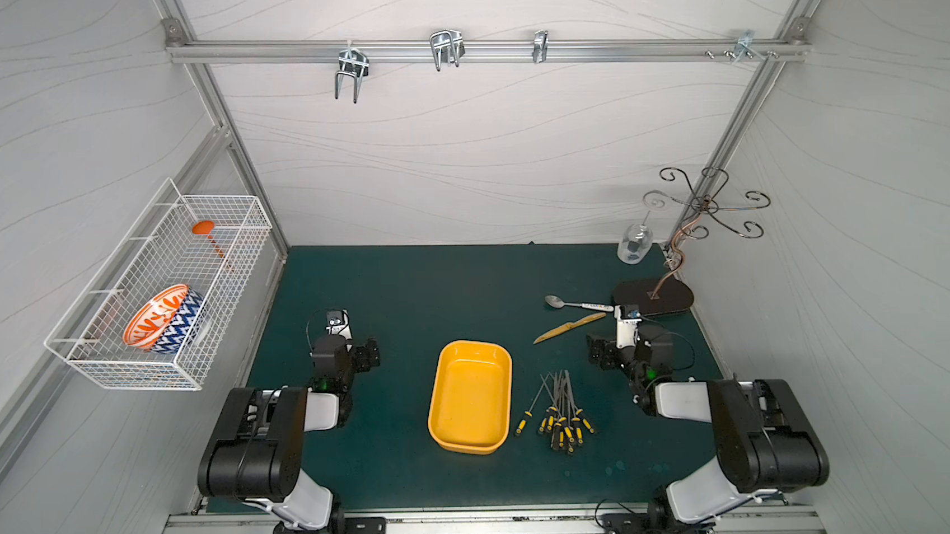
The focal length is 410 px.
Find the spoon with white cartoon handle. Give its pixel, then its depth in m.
(550, 300), 1.095 m
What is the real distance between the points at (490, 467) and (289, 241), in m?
0.876
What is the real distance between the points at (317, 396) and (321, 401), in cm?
1.1
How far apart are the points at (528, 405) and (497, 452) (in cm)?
12.8
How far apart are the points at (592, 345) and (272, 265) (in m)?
0.932
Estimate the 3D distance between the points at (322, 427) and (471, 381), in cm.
38.2
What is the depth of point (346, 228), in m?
1.207
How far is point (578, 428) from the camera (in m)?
0.876
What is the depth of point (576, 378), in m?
0.956
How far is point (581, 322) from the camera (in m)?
1.063
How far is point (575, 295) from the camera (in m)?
1.128
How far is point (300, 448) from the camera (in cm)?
50.0
